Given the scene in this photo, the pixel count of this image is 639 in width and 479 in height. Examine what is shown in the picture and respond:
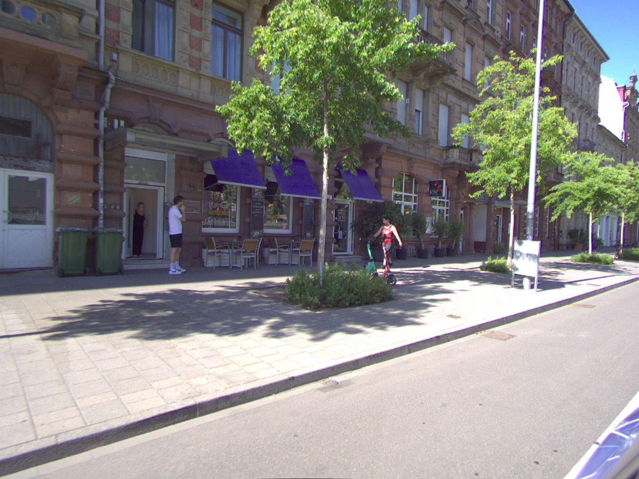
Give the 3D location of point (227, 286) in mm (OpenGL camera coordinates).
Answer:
(-1927, -955, -8259)

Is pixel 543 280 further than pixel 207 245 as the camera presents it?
Yes

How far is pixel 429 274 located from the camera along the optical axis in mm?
12167

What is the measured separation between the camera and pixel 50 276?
26.8ft

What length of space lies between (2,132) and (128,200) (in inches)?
130

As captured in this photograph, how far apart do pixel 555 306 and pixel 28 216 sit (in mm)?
11833

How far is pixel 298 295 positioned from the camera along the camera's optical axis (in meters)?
7.30

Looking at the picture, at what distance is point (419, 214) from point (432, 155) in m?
2.88

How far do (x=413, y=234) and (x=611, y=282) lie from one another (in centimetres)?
784

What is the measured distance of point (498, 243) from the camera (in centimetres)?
2508

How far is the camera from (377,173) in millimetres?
16737

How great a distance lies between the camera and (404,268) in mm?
13419

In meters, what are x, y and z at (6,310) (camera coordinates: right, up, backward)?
(-4.40, -0.96, -5.44)

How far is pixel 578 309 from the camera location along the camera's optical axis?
8.73 meters

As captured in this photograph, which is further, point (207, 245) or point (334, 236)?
point (334, 236)

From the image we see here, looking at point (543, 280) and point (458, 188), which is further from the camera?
point (458, 188)

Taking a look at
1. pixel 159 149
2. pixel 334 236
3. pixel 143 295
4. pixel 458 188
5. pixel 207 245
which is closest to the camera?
pixel 143 295

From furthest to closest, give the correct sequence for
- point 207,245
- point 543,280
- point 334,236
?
point 334,236 → point 543,280 → point 207,245

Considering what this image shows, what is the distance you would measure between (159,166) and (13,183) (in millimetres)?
3641

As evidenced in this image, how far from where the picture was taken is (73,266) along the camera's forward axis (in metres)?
8.39

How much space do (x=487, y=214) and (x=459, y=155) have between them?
21.6 feet

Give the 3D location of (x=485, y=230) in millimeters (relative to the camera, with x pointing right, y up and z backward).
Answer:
(10360, 562, -25241)

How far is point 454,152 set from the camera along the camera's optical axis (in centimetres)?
2009
